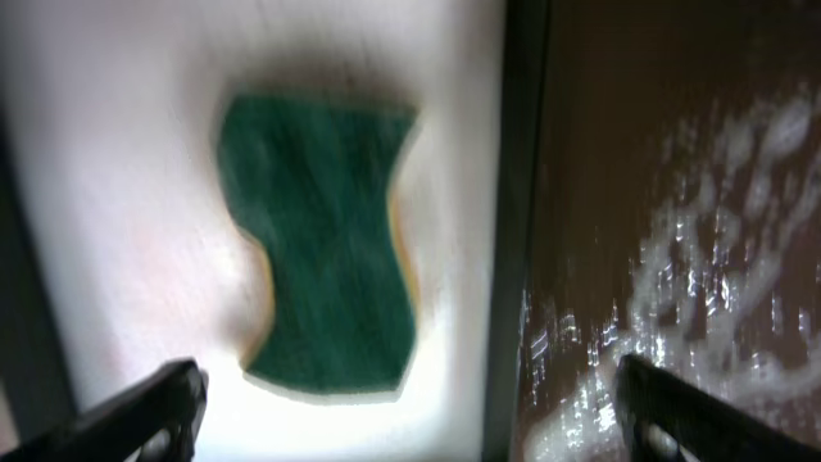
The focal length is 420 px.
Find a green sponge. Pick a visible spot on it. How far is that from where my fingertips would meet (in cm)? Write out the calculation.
Where the fingertips would meet: pixel (407, 379), depth ≈ 9.5 cm
Green sponge: pixel (309, 149), depth ≈ 13.9 cm
Ahead = object depth − fingertip depth = 13.9 − 9.5 = 4.4 cm
Right of the fingertips ≈ -3.3 cm
Down from the fingertips ≈ -6.1 cm
Distance = √(ahead² + right² + down²) = √(4.4² + (-3.3)² + (-6.1)²) = 8.2 cm
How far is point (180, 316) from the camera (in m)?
0.168
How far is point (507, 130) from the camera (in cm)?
16.3
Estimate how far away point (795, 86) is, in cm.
18.6
